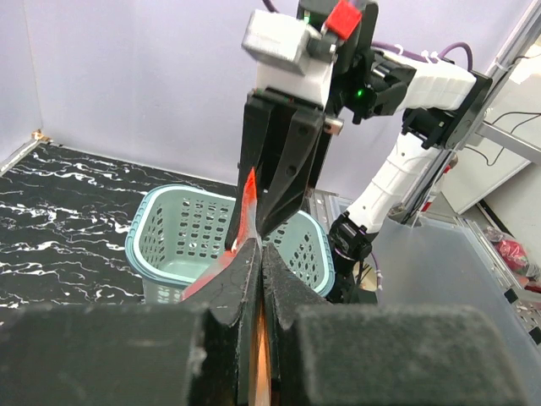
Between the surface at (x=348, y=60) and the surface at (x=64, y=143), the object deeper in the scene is the surface at (x=64, y=143).
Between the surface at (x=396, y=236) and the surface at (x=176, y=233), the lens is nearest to the surface at (x=176, y=233).
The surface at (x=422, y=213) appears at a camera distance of 1017 millimeters.
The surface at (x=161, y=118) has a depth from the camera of 844 millimeters.
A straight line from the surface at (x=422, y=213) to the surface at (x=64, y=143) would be 1060 millimeters long.
